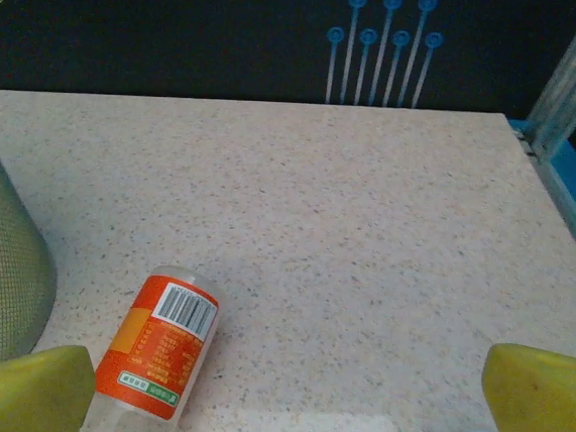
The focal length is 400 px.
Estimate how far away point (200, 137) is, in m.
0.450
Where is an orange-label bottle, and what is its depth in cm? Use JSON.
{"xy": [145, 370], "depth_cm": 22.0}
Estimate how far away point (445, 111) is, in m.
0.498
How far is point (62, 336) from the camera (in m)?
0.295
